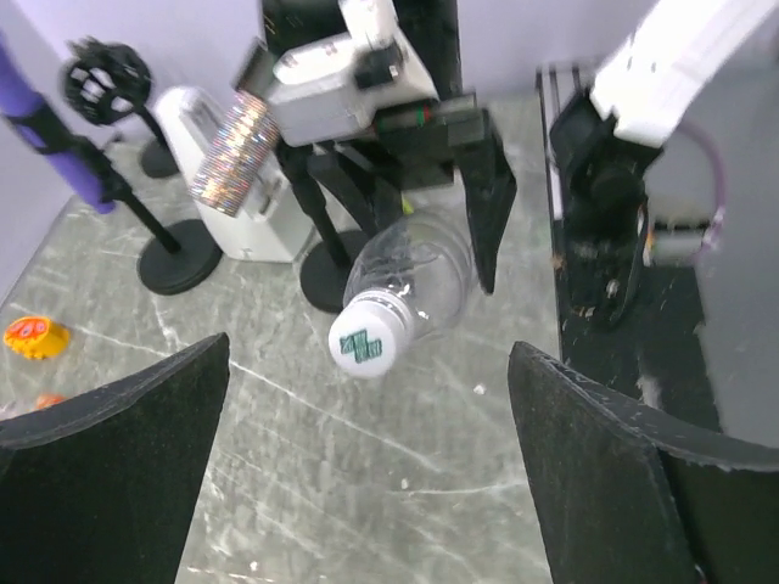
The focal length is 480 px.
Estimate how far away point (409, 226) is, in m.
0.252
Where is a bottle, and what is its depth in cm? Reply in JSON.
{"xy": [412, 279], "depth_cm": 21.1}
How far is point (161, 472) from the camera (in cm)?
10.5
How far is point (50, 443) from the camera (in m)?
0.071
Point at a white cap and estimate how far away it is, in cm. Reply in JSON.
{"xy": [371, 331], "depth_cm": 18.7}
